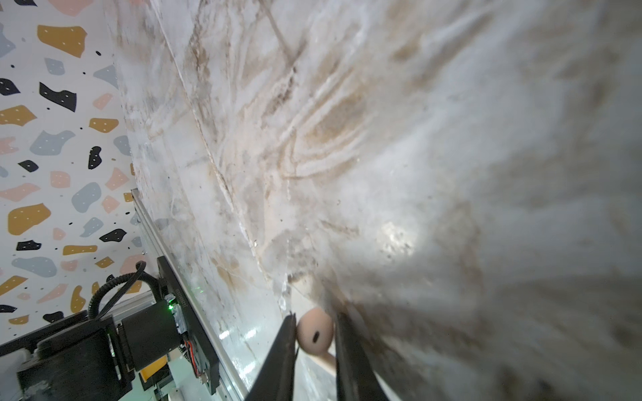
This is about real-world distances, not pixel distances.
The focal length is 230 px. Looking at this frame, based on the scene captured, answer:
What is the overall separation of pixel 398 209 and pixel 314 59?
0.185 feet

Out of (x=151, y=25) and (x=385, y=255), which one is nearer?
(x=385, y=255)

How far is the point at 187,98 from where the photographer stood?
167 mm

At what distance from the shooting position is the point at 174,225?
0.277 metres

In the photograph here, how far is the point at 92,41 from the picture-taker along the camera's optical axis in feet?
1.206

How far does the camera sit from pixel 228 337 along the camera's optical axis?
0.212 metres

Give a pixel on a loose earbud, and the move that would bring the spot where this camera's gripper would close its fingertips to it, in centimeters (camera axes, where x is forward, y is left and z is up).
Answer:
(314,333), offset (-0.4, 0.0, 0.0)

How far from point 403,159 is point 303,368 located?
0.402 feet

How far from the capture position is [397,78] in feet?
0.200

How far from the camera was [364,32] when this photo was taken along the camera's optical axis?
6.5 cm

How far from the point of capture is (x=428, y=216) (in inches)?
2.46

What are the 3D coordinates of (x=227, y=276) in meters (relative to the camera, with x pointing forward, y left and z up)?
(0.182, 0.072, -0.059)

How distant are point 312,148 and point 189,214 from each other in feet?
0.606

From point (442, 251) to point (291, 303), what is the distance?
3.44 inches

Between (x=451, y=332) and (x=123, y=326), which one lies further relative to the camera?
(x=123, y=326)

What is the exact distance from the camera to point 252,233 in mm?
137

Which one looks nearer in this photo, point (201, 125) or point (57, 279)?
point (201, 125)

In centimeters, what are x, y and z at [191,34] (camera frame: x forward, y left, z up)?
(14.1, 7.8, 9.7)
